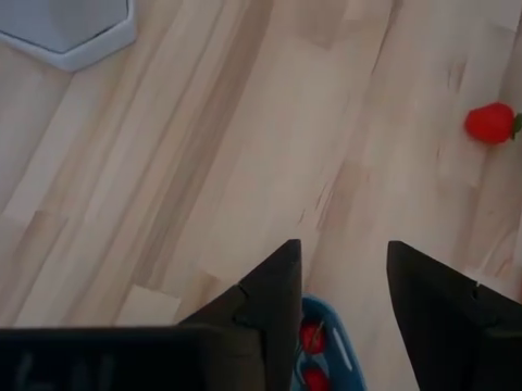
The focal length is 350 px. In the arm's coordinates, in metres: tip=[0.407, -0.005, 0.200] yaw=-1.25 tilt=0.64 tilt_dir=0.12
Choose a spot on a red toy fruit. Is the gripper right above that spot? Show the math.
Red toy fruit: pixel (313, 340)
Spot straight below the gripper: (290, 285)
Offset right in the image: about 0.016 m
Offset up in the image: about -0.042 m
Image right, in the arm's axes = (cos(yaw), sin(yaw)) = (cos(-1.25), sin(-1.25)) = (0.315, -0.949)
Image up, in the arm's axes = (-sin(yaw), cos(yaw)) = (0.949, 0.315)
Move = offset right * image right + offset up * image up = 0.016 * (0.315, -0.949) + (-0.042) * (0.949, 0.315) = (-0.035, -0.028) m
New position = tip + move = (0.407, -0.005) + (-0.035, -0.028) = (0.372, -0.033) m
Length of the move = sqrt((-0.035)^2 + (-0.028)^2) = 0.045 m
Lined up (within 0.02 m)? 0.045 >= 0.02, so no
